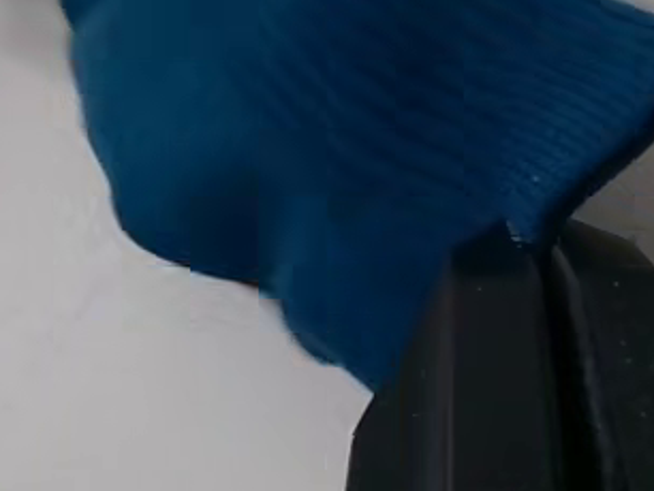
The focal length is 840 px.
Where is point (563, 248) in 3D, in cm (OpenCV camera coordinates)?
(2.4, 0.0, 8.2)

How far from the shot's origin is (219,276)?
15.9 centimetres

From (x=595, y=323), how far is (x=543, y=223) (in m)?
0.03

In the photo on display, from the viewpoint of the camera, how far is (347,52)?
12.4 cm

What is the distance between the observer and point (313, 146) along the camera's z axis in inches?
4.97

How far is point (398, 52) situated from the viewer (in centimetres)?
11.8

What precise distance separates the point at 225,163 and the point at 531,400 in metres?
0.09

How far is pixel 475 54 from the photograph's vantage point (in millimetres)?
111

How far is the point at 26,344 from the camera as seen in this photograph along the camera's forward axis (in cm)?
19.6

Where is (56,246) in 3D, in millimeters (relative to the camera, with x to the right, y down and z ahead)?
(-59, 0, 197)

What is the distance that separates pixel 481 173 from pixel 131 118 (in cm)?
8.8

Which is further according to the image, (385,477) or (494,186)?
(494,186)

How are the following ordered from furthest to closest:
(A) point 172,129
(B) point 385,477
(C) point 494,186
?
(A) point 172,129, (C) point 494,186, (B) point 385,477

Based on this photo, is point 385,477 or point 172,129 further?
point 172,129

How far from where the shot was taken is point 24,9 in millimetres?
232

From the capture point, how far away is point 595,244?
0.266 ft

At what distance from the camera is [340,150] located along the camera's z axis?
0.12m

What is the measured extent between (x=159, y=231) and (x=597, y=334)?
111 mm

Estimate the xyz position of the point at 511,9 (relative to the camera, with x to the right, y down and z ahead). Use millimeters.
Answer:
(25, -32, 110)

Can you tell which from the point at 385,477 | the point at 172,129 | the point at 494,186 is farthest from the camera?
the point at 172,129

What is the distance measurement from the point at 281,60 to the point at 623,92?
0.189ft

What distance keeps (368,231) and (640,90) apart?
0.04 meters
